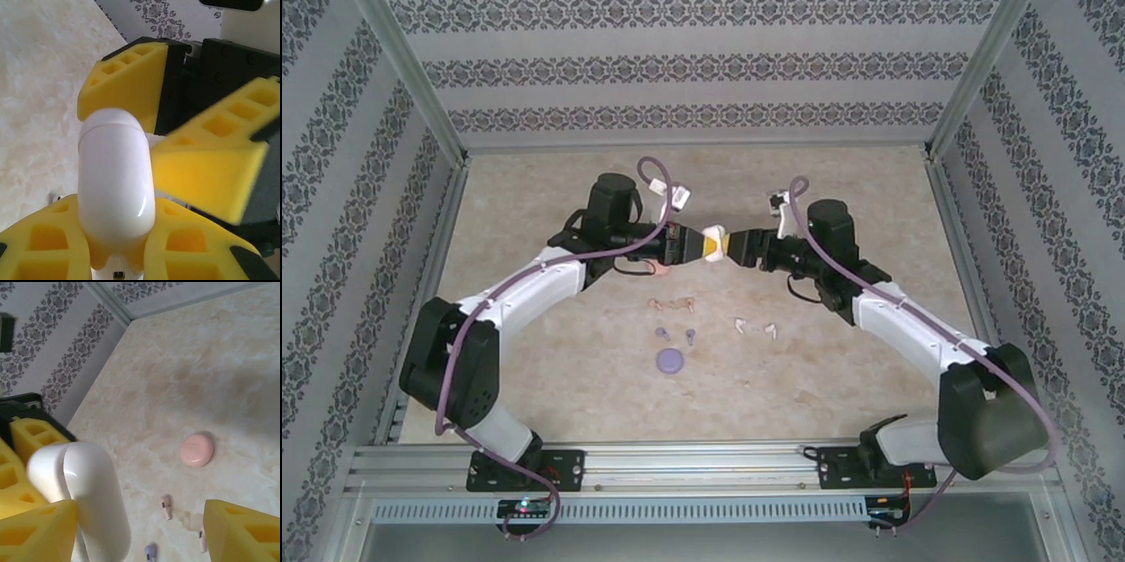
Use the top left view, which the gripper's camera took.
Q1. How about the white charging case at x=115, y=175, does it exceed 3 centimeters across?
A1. No

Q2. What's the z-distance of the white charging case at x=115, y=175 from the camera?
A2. 6.8 centimeters

